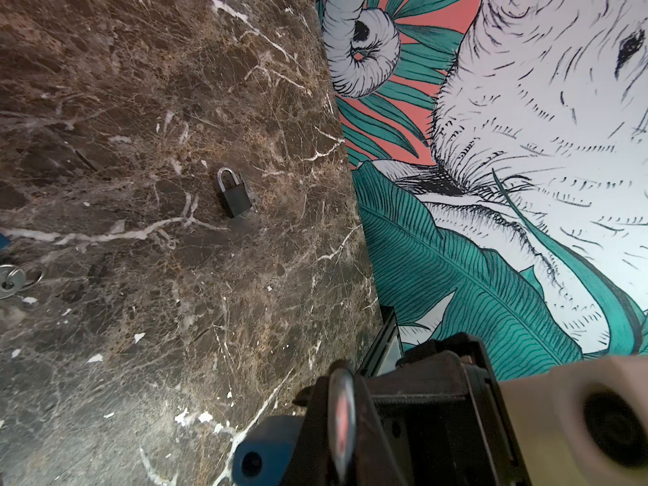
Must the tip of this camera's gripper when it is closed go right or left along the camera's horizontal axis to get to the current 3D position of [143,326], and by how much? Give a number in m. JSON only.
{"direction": "left", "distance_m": 0.151}

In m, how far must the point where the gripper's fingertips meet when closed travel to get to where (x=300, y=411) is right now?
0.33

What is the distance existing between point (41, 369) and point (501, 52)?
2.288 feet

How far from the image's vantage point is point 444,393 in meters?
0.13

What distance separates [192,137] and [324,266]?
26.4cm

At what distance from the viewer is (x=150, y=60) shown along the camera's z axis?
0.842ft

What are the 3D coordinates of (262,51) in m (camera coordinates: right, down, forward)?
(-0.087, -0.256, 0.387)

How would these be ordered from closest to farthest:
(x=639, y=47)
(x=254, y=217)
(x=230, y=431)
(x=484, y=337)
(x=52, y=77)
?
(x=52, y=77) < (x=230, y=431) < (x=254, y=217) < (x=639, y=47) < (x=484, y=337)

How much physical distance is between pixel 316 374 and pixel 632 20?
692mm

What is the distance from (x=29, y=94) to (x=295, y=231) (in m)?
0.28

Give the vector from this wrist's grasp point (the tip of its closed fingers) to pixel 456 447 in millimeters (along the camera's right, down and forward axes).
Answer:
(58, 41, 31)

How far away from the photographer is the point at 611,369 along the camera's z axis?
0.07 meters

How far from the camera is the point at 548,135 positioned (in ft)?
1.52

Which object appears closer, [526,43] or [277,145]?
[277,145]

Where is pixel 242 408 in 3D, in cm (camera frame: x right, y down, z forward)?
(-8.6, 16.7, 30.4)

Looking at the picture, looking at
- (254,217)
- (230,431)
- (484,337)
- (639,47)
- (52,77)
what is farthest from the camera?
(484,337)

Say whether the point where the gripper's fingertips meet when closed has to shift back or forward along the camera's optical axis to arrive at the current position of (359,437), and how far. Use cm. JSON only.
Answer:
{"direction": "back", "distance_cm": 2.7}

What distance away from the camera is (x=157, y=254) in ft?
0.81

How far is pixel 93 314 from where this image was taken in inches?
8.18

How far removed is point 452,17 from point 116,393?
0.70 meters

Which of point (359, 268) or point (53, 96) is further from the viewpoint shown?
point (359, 268)

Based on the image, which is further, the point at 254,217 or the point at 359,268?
the point at 359,268

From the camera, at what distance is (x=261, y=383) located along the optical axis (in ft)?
1.08

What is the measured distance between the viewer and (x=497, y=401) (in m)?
0.13

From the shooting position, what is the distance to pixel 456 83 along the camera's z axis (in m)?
0.52

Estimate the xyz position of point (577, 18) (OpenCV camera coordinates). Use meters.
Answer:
(0.410, -0.337, 0.407)

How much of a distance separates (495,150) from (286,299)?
47.3cm
